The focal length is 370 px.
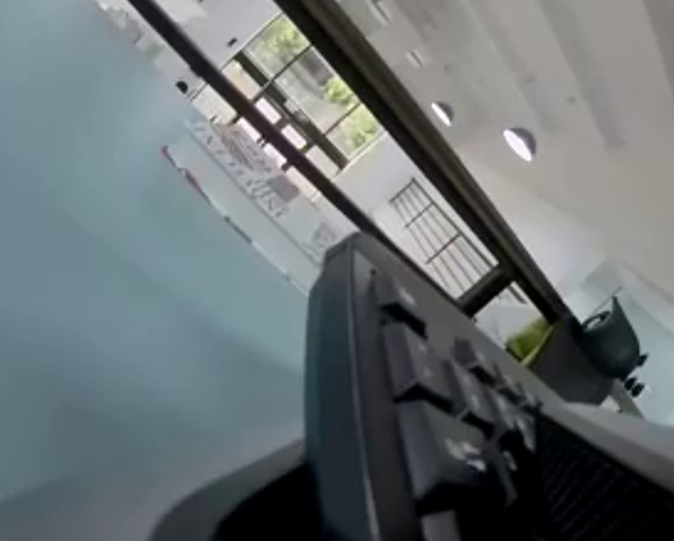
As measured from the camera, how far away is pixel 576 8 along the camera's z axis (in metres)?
2.769

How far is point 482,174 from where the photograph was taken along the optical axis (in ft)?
20.418

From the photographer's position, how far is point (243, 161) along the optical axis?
0.408 m

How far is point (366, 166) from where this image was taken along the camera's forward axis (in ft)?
23.191

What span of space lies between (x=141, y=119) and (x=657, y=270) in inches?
179.47

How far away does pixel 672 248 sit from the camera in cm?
302.5

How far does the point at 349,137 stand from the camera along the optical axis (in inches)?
276.01

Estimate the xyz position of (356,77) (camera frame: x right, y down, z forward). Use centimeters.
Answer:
(2.1, -32.8, 59.6)

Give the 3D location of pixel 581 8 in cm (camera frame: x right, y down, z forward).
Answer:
(236.3, -274.2, 271.2)

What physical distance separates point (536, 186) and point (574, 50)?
2268 millimetres

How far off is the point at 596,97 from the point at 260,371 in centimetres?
501.9

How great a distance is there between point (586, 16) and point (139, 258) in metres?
4.460

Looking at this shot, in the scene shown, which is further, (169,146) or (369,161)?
(369,161)

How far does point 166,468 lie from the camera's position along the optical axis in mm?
166

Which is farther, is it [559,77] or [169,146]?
[559,77]

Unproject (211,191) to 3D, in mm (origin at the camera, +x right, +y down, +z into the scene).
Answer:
(-125, -75, 371)

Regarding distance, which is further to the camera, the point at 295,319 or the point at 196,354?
the point at 295,319

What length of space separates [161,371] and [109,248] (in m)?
0.086

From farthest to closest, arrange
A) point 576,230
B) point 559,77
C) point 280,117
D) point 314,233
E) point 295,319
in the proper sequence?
point 280,117, point 576,230, point 559,77, point 314,233, point 295,319

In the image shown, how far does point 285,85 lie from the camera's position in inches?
257.09

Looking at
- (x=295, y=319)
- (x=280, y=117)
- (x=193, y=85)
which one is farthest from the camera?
(x=280, y=117)

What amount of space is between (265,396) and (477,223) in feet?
2.136

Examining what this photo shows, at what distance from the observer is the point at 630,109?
3.109m
